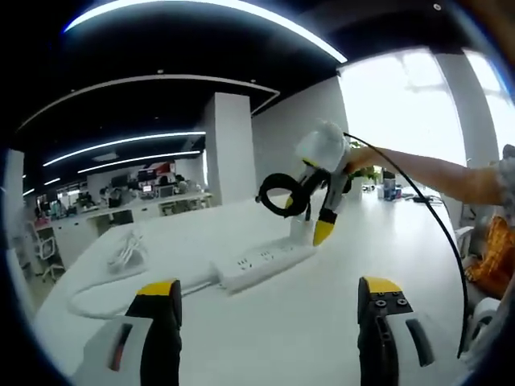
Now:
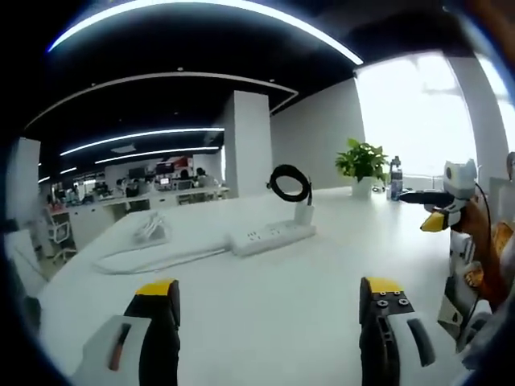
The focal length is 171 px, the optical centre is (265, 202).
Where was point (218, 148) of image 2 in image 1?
[199, 152]
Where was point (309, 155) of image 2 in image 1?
[292, 156]
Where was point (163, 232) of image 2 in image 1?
[141, 257]
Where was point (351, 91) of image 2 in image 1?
[334, 90]
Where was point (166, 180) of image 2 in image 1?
[148, 187]
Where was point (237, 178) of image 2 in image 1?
[220, 183]
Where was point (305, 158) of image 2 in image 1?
[288, 159]
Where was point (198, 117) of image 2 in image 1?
[179, 122]
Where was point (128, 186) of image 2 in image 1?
[110, 195]
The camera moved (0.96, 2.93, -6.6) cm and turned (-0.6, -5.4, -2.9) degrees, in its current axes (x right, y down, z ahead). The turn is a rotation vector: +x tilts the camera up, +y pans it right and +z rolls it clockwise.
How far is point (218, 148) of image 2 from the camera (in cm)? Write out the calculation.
In image 1: (199, 152)
Lens distortion: too large to triangulate
Depth by eye ≈ 502.9 cm
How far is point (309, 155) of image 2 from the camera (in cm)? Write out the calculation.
In image 1: (292, 156)
Lens distortion: small
Without the rotation = (292, 156) rotated by (0.6, 5.4, 2.9) degrees = (311, 155)
Parallax in x = 311 - 309 = 2 px, too small to triangulate
Depth by eye ≈ 310.7 cm
